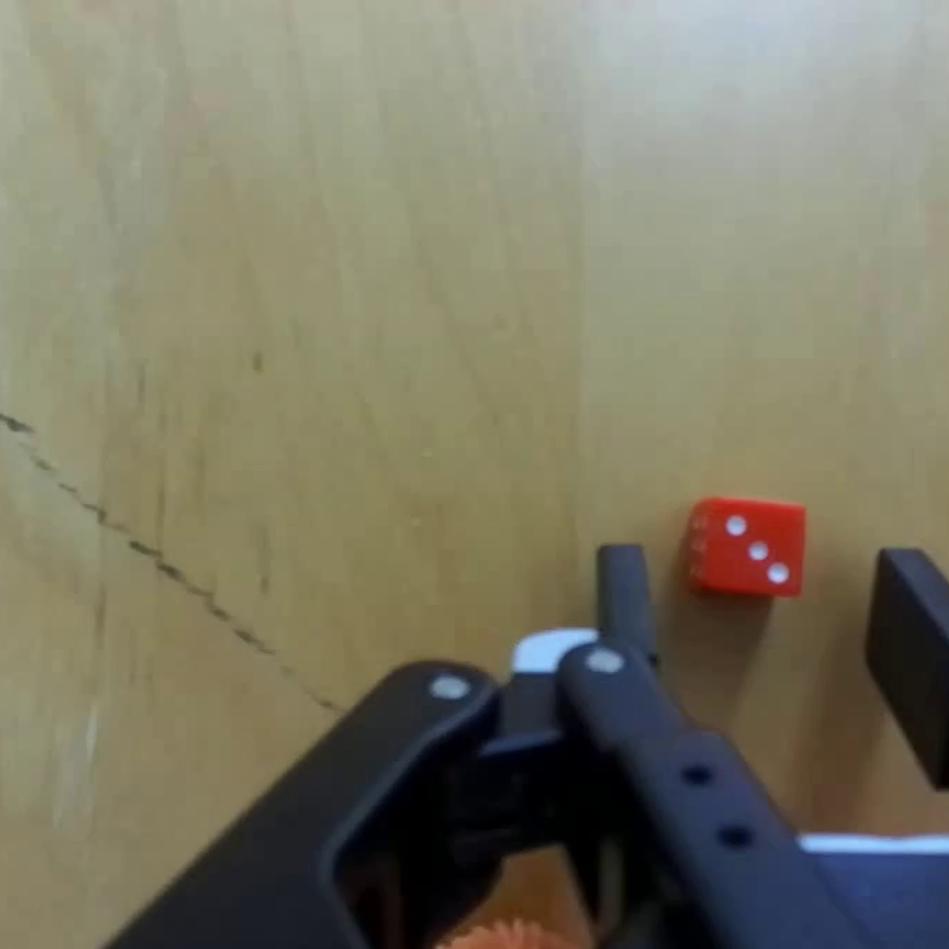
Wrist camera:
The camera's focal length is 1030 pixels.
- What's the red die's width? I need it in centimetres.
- The width across the red die works out to 1.9 centimetres.
